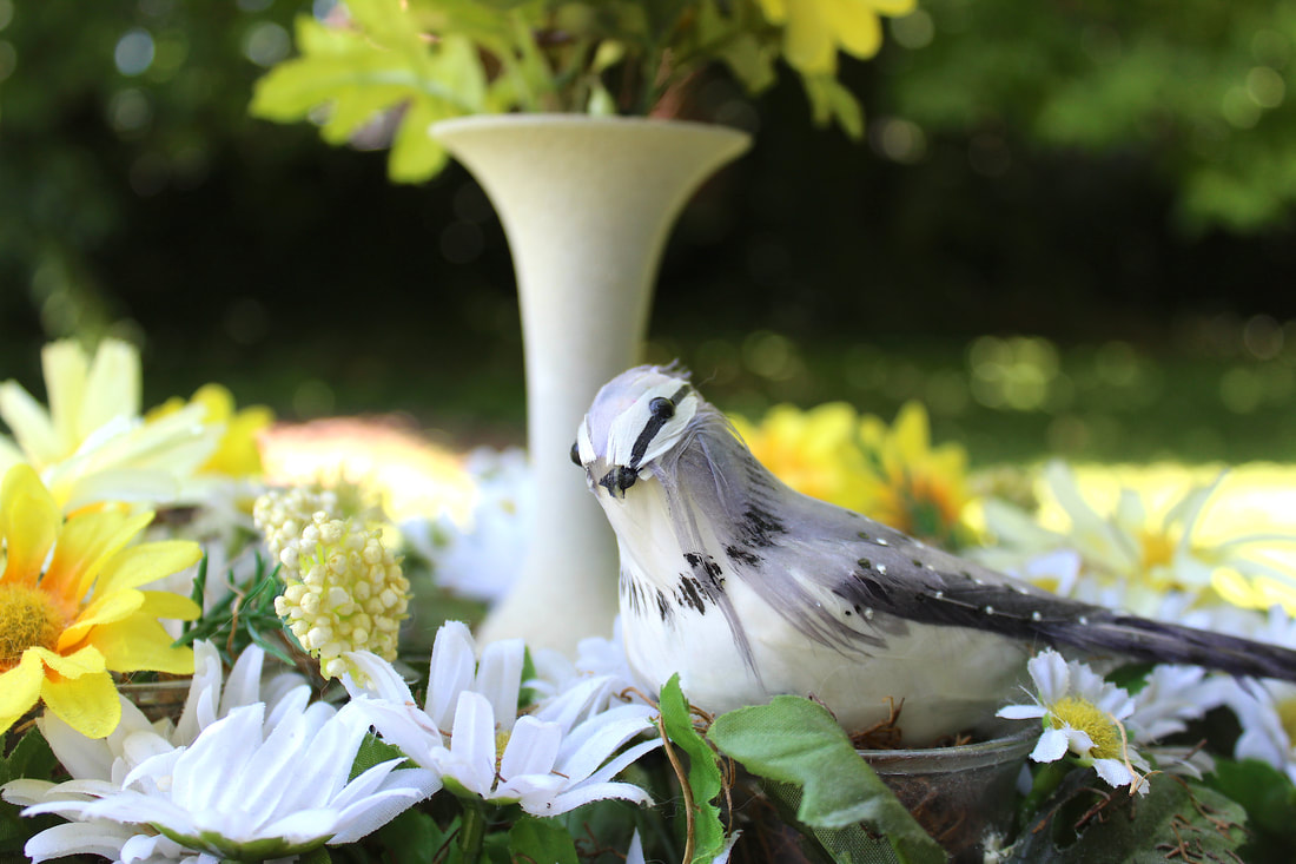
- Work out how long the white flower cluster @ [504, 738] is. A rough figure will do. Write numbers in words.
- Seventy millimetres.
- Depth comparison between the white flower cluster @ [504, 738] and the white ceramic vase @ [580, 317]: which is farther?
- The white ceramic vase.
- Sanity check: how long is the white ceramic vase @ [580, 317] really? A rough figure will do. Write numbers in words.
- One hundred fifty-four millimetres.
